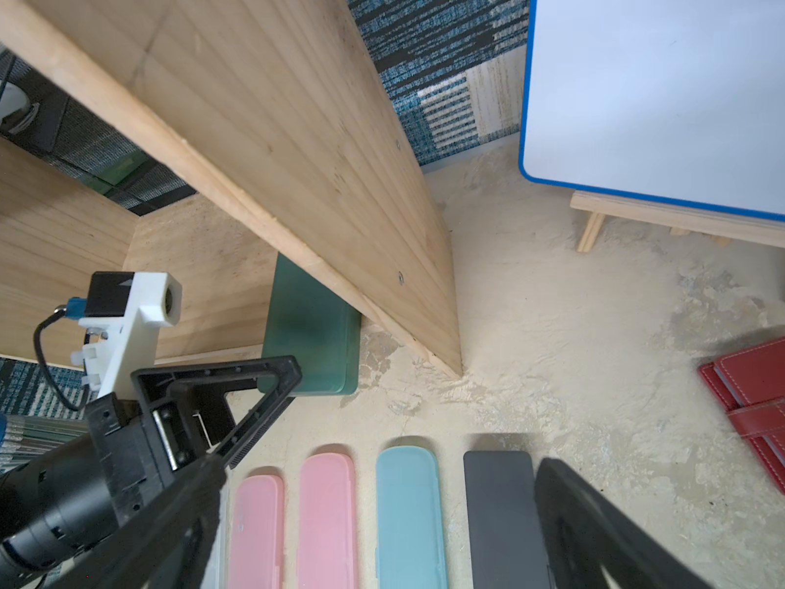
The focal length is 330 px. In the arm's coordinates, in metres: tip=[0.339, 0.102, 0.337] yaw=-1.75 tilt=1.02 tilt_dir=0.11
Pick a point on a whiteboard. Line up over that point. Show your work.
Whiteboard: pixel (690, 101)
Where the gripper would land: (502, 484)
Gap right in the picture ≈ 0.194 m
Gap up in the picture ≈ 0.246 m
Picture right, in the arm's axes = (cos(yaw), sin(yaw)) = (cos(-1.75), sin(-1.75)) = (-0.178, -0.984)
Picture up, in the arm's axes = (-sin(yaw), cos(yaw)) = (0.984, -0.178)
Move = gap right * picture right + gap up * picture up = 0.194 * (-0.178, -0.984) + 0.246 * (0.984, -0.178) = (0.208, -0.235) m
New position = tip + move = (0.339, 0.102) + (0.208, -0.235) = (0.547, -0.133) m
Distance to move = sqrt(0.208^2 + (-0.235)^2) = 0.314 m
Lined up before the move (within 0.02 m)? 0.314 >= 0.02, so no
